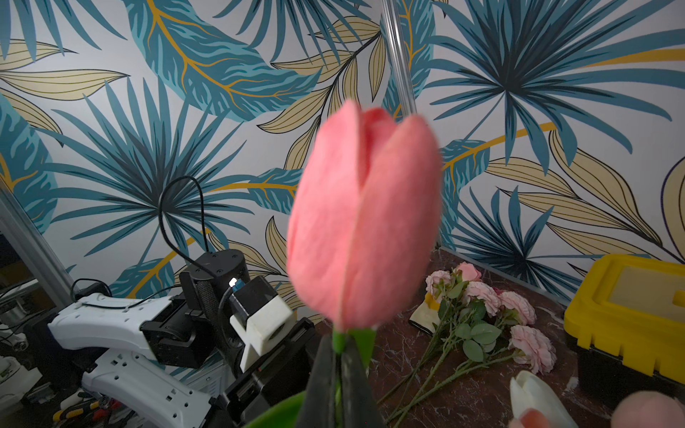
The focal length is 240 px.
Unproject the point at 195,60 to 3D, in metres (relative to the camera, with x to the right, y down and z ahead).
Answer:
(-0.333, -0.331, 0.567)

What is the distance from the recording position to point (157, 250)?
617 mm

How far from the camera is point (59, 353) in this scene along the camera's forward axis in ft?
1.14

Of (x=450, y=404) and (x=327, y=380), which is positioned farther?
(x=450, y=404)

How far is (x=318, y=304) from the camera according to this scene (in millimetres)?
76

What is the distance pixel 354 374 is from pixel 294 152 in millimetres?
666

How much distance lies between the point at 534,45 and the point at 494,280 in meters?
0.53

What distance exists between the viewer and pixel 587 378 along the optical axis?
1.257ft

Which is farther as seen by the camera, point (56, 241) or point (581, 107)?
point (56, 241)

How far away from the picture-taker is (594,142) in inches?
17.20

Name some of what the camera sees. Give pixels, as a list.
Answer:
- pink tulip [363, 222]

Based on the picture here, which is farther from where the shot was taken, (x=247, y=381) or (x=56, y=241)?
(x=56, y=241)

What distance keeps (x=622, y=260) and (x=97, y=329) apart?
2.621 feet

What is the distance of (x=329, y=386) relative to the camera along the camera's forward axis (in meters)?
0.07

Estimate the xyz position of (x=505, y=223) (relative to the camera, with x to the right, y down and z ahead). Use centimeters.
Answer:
(45.8, 3.3, 65.4)

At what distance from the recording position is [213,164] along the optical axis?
0.62 m

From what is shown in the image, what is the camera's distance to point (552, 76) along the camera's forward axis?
45.6 centimetres

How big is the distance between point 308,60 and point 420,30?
1.050ft
